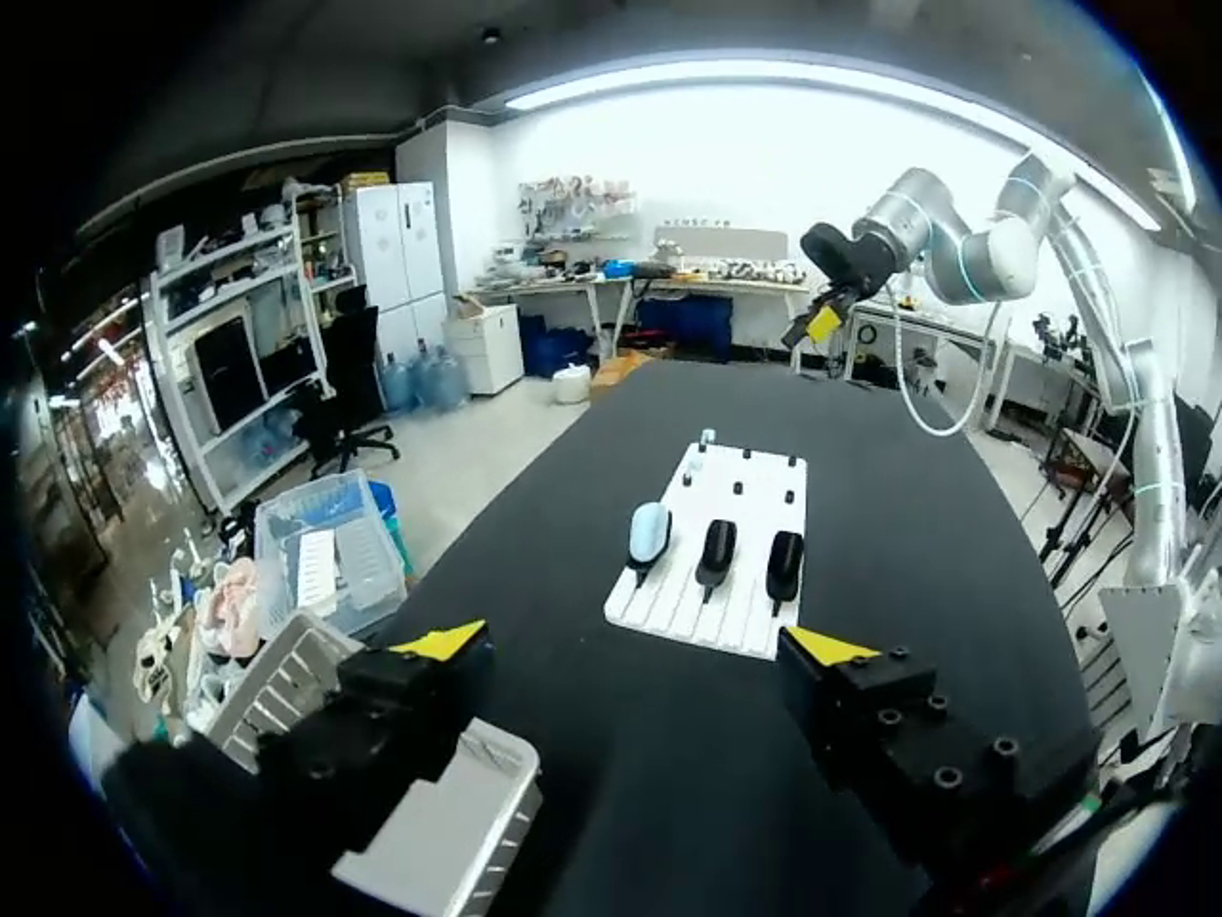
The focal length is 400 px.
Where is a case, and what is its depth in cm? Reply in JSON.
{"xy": [650, 532], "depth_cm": 33.1}
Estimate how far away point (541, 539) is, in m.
0.411
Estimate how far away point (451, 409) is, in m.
2.700
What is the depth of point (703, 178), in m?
2.435
